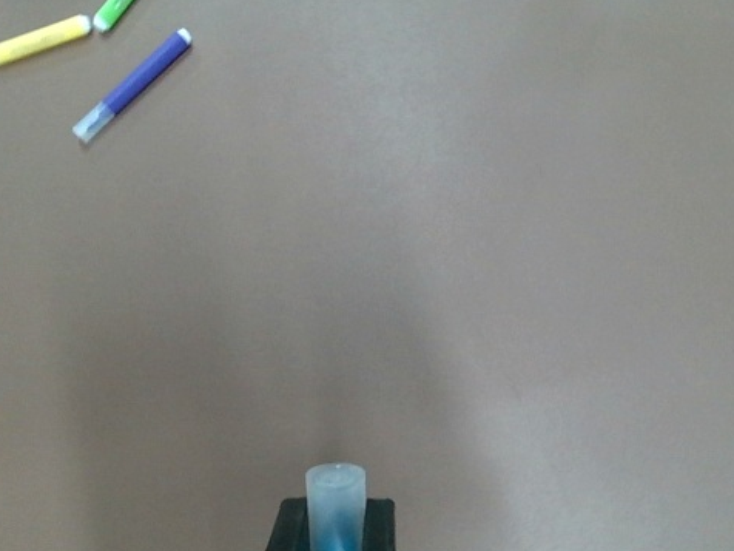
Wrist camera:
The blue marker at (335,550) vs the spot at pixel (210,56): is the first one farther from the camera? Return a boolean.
False

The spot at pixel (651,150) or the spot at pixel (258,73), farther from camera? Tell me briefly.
Looks like the spot at pixel (258,73).

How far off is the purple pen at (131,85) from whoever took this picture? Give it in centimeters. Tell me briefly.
It's 53.2 centimetres away.

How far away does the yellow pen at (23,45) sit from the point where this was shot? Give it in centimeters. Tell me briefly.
It's 57.7 centimetres away.

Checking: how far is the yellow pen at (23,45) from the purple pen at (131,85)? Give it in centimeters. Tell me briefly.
That's roughly 13.6 centimetres.

